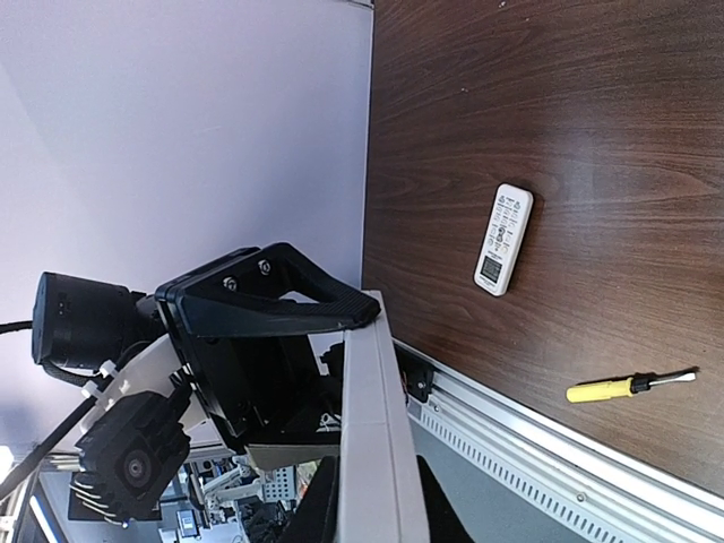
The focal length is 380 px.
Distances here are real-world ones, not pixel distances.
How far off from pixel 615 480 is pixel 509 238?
306 millimetres

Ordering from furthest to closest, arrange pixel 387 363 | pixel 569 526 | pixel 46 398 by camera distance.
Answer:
pixel 46 398 → pixel 569 526 → pixel 387 363

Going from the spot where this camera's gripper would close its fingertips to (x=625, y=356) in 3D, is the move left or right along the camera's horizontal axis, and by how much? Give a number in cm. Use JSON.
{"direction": "right", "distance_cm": 25.6}

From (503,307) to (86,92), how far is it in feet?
2.56

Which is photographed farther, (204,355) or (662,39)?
(662,39)

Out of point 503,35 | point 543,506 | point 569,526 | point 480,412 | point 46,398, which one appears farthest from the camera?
point 46,398

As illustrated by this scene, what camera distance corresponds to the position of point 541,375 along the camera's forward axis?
0.41m

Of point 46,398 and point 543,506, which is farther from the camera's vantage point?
point 46,398

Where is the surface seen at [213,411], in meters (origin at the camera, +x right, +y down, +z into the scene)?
(-0.076, 0.070, 0.170)

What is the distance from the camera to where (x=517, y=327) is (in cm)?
44.5

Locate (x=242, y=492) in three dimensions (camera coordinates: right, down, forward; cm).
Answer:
(-47.3, 84.8, 123.4)

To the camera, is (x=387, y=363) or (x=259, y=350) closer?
(x=387, y=363)

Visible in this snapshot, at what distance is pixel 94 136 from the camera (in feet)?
1.77

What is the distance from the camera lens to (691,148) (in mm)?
246

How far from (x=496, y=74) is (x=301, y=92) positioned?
424 mm

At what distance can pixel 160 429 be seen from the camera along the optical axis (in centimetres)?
13.3

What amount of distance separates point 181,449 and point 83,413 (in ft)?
0.15

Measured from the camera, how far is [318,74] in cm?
73.0

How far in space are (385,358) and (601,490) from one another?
0.40 m

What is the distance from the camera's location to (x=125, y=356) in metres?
0.16

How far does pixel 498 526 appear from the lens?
1.479 ft

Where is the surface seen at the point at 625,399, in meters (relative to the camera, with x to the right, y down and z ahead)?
(0.261, 0.133, 0.313)

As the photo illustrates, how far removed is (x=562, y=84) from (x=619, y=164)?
0.12 m

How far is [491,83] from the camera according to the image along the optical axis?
0.46 m

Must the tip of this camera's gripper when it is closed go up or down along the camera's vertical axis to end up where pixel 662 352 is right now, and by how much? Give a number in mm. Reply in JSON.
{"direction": "down", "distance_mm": 24}

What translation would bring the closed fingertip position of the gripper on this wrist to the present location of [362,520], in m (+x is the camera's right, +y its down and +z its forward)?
(-0.002, -0.012, -0.037)

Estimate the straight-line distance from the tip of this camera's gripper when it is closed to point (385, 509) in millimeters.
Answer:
38
